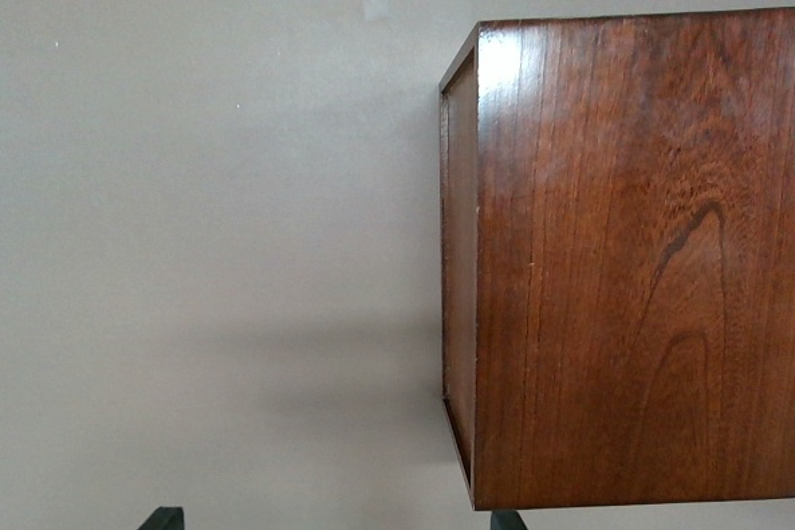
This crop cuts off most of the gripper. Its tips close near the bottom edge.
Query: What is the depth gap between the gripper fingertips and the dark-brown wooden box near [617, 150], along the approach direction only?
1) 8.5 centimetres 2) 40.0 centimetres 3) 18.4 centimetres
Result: 3
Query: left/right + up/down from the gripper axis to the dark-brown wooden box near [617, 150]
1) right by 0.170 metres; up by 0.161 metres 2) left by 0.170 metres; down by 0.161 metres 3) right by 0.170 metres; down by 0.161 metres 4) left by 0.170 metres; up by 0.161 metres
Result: 1
